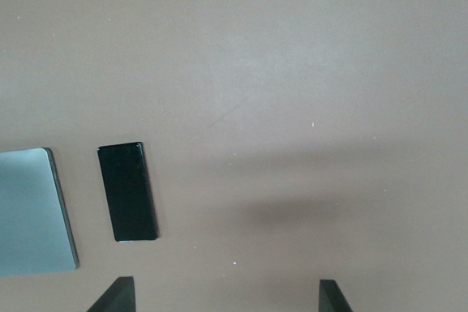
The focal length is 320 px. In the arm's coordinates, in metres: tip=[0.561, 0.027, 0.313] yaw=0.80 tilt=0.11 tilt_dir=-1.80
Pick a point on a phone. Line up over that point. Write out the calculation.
Phone: at (122, 160)
Spot straight below the gripper: (262, 175)
Offset right in the picture ≈ -0.217 m
Offset up in the picture ≈ 0.022 m
Picture right, in the arm's axes = (cos(yaw), sin(yaw)) = (cos(0.80), sin(0.80)) = (0.697, 0.717)
Picture up, in the arm's axes = (-sin(yaw), cos(yaw)) = (-0.717, 0.697)
Move = offset right × picture right + offset up × picture up = -0.217 × (0.697, 0.717) + 0.022 × (-0.717, 0.697) = (-0.167, -0.140) m
Target = tip + move = (0.561, 0.027) + (-0.167, -0.140) = (0.394, -0.113) m
Distance to move = √((-0.167)² + (-0.140)²) = 0.218 m
Lined up before the move (within 0.02 m)? 0.218 ≥ 0.02, so no
